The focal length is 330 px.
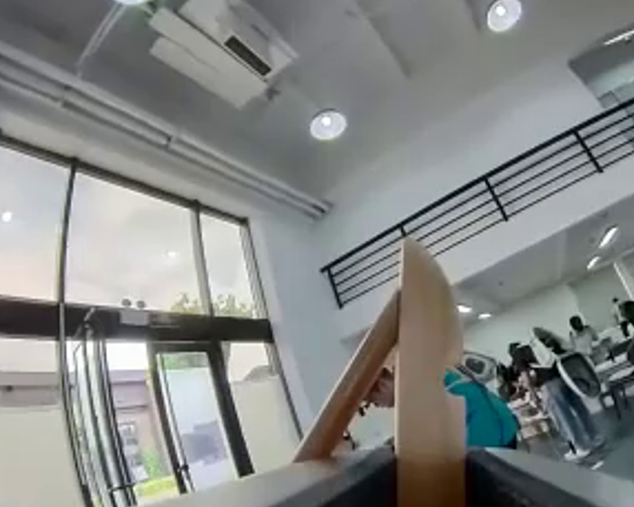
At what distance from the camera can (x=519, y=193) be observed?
426.5 cm

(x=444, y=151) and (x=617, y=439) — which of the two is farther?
(x=444, y=151)

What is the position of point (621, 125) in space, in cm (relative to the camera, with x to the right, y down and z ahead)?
(435.7, -211.3, 349.0)

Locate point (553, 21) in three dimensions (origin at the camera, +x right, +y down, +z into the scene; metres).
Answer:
(3.663, -4.166, 4.140)

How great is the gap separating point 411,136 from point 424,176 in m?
0.837

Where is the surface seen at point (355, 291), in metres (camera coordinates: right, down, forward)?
(0.643, 0.641, 5.680)

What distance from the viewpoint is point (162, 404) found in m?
3.212

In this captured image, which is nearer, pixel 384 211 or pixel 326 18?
pixel 326 18

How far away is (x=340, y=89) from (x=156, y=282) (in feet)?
13.682

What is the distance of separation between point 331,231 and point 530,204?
3.530 m

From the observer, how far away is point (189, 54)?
3721 mm

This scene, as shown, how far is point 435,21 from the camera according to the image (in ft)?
15.527

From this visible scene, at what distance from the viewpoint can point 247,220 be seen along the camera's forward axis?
5.674 metres

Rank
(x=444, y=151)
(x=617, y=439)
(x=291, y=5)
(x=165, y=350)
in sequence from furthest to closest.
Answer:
(x=444, y=151)
(x=291, y=5)
(x=165, y=350)
(x=617, y=439)

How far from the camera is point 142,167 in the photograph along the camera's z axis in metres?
4.224

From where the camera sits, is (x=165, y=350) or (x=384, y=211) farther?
(x=384, y=211)

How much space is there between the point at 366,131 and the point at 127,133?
12.912 feet

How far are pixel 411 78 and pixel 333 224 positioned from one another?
10.203 ft

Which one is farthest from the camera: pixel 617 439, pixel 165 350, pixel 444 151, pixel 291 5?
pixel 444 151

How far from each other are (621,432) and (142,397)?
4.725 m

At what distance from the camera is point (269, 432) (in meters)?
3.886

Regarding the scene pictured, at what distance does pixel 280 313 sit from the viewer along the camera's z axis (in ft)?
15.569

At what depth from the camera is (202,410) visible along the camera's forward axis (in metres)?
3.487
